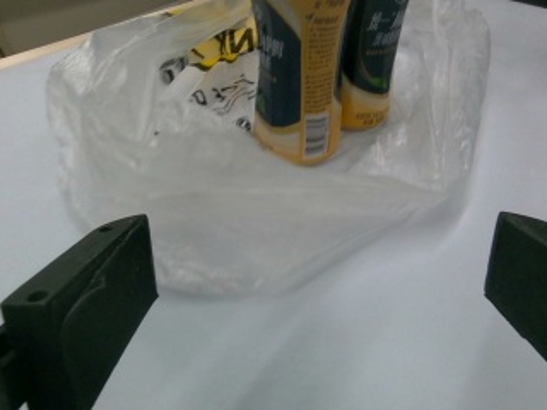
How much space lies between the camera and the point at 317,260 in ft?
0.669

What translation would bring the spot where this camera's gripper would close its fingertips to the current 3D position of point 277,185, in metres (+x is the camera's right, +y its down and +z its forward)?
(-0.010, -0.020, 0.131)

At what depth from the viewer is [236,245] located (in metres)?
0.213

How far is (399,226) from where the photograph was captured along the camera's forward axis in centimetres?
21.9

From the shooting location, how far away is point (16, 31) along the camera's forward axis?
4.241 feet

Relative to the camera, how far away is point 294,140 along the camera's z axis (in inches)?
9.28

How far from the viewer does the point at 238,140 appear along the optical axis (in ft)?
0.867

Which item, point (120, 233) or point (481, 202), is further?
point (481, 202)

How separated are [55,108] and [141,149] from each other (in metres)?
0.099

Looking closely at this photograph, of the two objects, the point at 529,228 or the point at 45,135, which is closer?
the point at 529,228

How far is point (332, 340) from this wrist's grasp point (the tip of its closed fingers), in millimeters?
84

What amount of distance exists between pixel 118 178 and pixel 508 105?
0.312 m

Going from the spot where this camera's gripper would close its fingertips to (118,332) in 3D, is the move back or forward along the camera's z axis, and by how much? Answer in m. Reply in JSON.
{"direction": "back", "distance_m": 0.034}

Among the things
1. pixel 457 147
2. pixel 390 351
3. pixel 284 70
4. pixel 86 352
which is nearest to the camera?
pixel 86 352

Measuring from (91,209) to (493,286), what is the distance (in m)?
0.221

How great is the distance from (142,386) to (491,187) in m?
0.234

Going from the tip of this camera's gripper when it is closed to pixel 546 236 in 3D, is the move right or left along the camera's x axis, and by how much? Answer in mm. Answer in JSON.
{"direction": "right", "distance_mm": 45}

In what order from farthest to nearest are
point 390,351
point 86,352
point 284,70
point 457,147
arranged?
1. point 457,147
2. point 284,70
3. point 390,351
4. point 86,352

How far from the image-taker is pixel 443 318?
7.08 inches

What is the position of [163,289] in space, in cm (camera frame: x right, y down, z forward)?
(-5.7, 4.4, 19.5)

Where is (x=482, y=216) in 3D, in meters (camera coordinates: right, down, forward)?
(0.129, 0.007, 0.223)

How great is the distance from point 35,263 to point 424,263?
0.701 feet

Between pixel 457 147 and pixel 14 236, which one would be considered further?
pixel 457 147

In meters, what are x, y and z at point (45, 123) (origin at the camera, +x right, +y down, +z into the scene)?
(-0.180, -0.064, 0.297)

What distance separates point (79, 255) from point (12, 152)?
0.831 ft

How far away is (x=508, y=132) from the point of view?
28.0cm

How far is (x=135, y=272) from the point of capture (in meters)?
0.086
